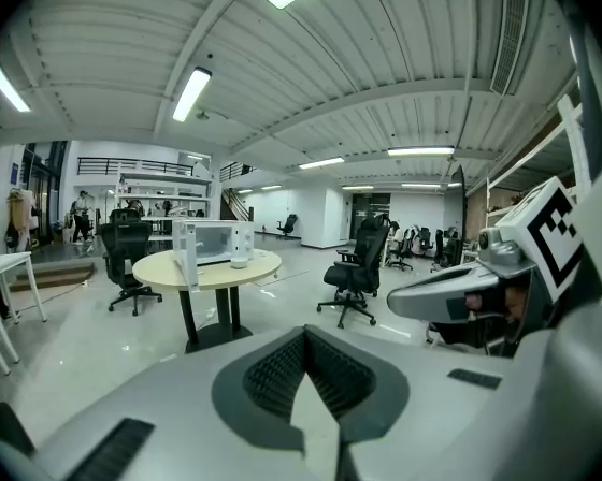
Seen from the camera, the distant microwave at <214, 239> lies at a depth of 1.11 meters.
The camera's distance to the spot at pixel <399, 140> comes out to 2.82 meters.
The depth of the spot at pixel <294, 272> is 3.31 meters.
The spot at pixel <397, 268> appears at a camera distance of 4.00 meters.
